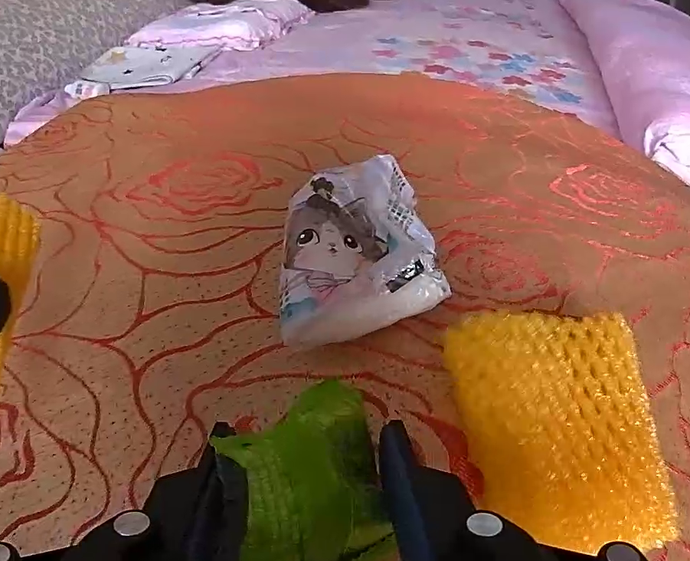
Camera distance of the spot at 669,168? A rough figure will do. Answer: The camera is 45 centimetres from the spot at 669,168.
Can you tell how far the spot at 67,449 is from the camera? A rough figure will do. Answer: The depth is 13 centimetres.
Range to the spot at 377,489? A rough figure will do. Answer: Approximately 11 centimetres.
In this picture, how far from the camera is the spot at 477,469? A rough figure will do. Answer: It's about 13 centimetres away.
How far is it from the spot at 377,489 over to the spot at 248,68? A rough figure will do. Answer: I'd say 87 centimetres.
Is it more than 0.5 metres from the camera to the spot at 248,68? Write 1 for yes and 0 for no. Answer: 1
